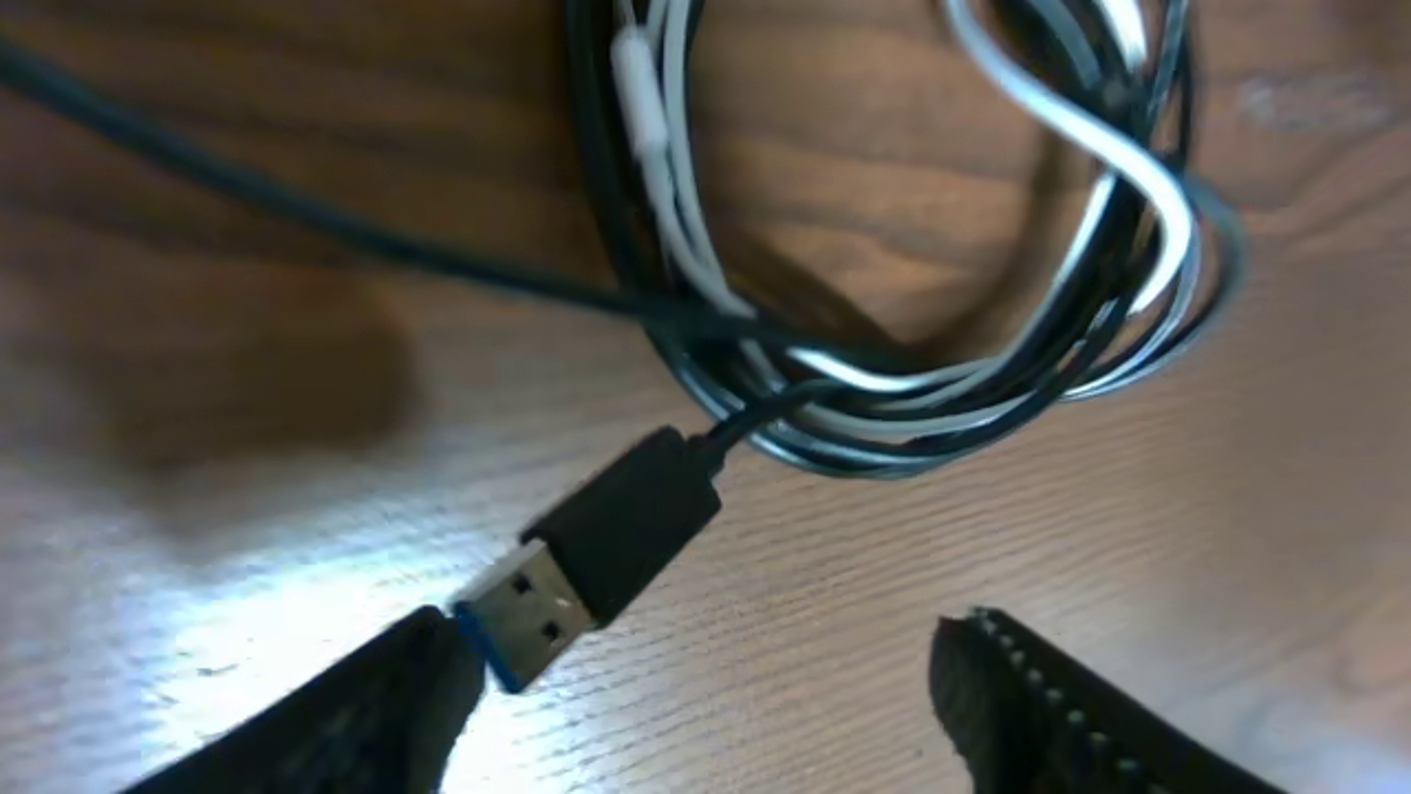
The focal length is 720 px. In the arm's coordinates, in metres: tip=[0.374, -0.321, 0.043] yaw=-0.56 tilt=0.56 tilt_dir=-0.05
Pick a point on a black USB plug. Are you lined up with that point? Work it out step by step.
Black USB plug: at (556, 592)
Going straight down, the gripper lands at: (580, 525)
Gap right in the image ≈ -0.019 m
Gap up in the image ≈ 0.012 m, after correcting for the viewing angle (in raw pixels, the point is below the landing spot)
Image right, in the arm's axes = (cos(yaw), sin(yaw)) = (cos(-0.56), sin(-0.56)) = (0.847, -0.531)
Image up, in the arm's axes = (-sin(yaw), cos(yaw)) = (0.531, 0.847)
Move = gap right * image right + gap up * image up = -0.019 * (0.847, -0.531) + 0.012 * (0.531, 0.847) = (-0.010, 0.020) m
Target = tip + move = (0.374, -0.321) + (-0.010, 0.020) = (0.364, -0.301) m
Distance to move = sqrt((-0.010)^2 + 0.020^2) = 0.022 m
Lined up (within 0.02 m)? 0.022 >= 0.02, so no
